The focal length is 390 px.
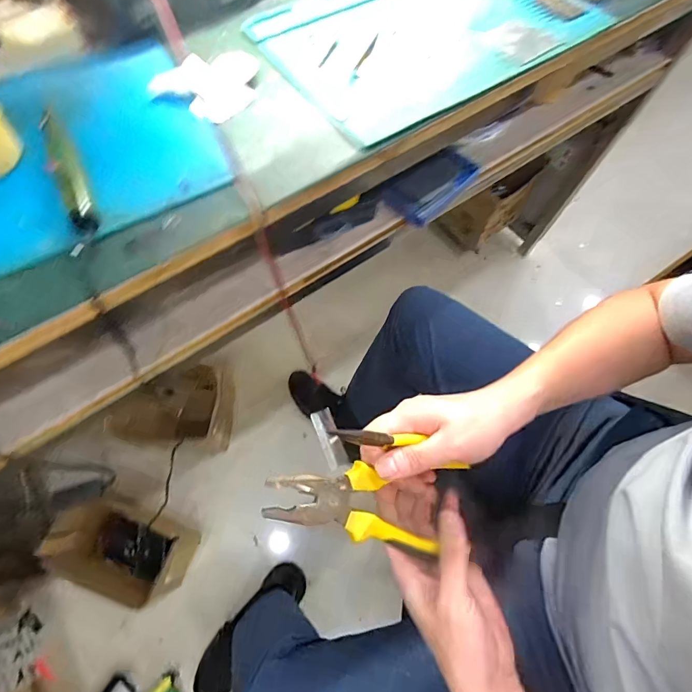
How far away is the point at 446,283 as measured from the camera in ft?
3.960

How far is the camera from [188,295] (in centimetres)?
45.1

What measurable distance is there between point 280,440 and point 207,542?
276 mm

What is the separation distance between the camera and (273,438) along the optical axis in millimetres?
1033

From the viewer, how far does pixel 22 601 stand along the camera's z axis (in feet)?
2.745

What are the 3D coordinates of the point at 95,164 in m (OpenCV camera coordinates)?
(-0.220, -0.159, 0.327)

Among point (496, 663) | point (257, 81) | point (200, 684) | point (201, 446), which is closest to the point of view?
point (496, 663)

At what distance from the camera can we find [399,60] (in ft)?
1.792

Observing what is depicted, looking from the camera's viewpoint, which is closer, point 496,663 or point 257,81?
point 496,663

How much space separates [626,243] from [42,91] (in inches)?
56.47

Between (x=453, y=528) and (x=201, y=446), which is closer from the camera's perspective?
(x=453, y=528)

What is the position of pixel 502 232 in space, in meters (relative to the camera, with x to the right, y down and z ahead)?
(0.472, -0.348, 1.175)

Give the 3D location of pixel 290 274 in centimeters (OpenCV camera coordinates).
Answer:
(-6.8, -8.9, 47.4)

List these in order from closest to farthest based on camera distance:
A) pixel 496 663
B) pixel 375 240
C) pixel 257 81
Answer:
pixel 496 663 < pixel 257 81 < pixel 375 240

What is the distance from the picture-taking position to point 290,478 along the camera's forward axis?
0.311 meters

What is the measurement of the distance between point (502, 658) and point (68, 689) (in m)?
0.971

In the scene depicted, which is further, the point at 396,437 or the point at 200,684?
the point at 200,684

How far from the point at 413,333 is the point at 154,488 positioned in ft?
2.473

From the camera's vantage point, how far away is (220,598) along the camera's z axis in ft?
2.962

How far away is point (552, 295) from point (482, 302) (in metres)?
0.212

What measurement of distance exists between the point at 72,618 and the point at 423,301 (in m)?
0.914

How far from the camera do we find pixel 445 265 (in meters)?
1.164

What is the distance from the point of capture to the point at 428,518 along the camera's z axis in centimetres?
37.4
